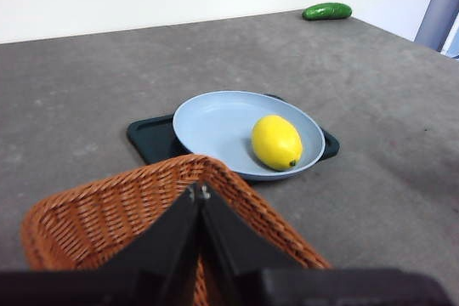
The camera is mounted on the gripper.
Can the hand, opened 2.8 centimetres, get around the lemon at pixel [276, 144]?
no

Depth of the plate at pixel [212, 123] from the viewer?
55.8 centimetres, roughly.

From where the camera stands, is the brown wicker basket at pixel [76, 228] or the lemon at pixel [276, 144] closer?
It looks like the brown wicker basket is nearer.

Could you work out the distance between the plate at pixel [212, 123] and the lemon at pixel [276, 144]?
They're about 12.6 centimetres apart.

